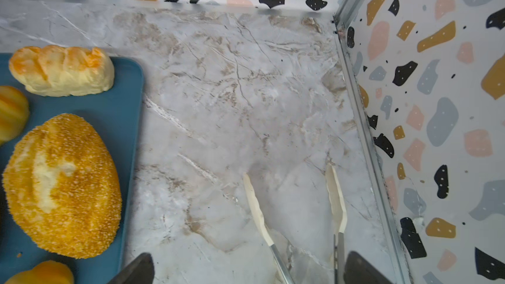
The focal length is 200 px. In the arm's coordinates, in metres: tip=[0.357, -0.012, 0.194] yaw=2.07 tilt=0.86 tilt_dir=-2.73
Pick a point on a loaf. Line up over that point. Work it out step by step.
Loaf: at (56, 71)
Going straight down, the gripper lands at: (236, 246)
Error right in the image ≈ -0.248 m
Error up in the image ≈ 0.199 m
Image right, in the arm's axes = (cos(yaw), sin(yaw)) = (cos(2.07), sin(2.07)) = (-0.479, 0.878)
Image up, in the arm's axes = (-sin(yaw), cos(yaw)) = (-0.878, -0.479)
Move = error right × image right + error up × image up = -0.248 × (-0.479, 0.878) + 0.199 × (-0.878, -0.479) = (-0.056, -0.313) m
Target = tip + move = (0.357, -0.012) + (-0.056, -0.313) = (0.301, -0.325) m
Length of the move = √((-0.056)² + (-0.313)²) = 0.318 m
Already lined up (within 0.02 m)? 0.318 ≥ 0.02, so no
